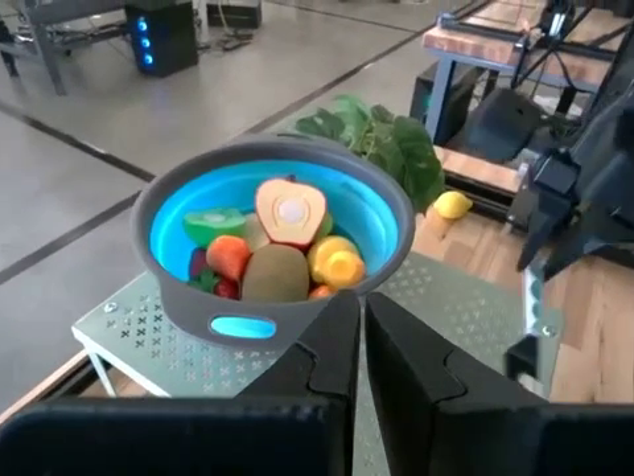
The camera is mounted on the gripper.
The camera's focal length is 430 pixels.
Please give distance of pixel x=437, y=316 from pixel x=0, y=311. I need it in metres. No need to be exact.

1.8

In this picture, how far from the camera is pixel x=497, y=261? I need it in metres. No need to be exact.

0.6

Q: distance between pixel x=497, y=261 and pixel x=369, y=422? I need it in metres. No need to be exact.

0.4

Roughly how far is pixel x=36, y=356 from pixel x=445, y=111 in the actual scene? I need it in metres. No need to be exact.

1.8

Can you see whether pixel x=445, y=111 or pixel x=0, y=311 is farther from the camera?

pixel x=445, y=111

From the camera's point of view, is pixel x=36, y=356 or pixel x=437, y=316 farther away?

pixel x=36, y=356

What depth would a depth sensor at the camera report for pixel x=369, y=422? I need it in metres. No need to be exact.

0.3

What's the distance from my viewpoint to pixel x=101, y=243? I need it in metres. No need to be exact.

1.9

